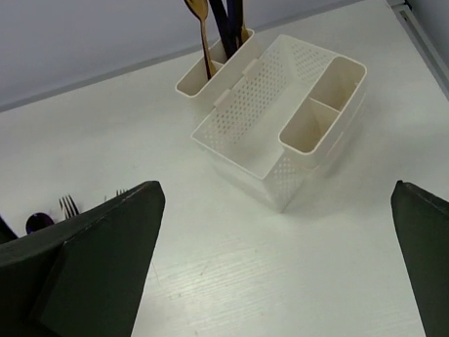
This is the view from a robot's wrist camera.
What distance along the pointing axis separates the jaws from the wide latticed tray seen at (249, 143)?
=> 285 mm
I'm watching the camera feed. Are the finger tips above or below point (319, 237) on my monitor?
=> Above
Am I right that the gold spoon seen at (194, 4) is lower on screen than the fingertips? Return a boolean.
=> False
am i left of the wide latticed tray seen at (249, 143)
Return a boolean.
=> False
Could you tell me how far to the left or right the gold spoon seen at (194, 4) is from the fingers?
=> Left by 101 mm
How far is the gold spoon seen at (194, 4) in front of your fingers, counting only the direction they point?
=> 350 mm
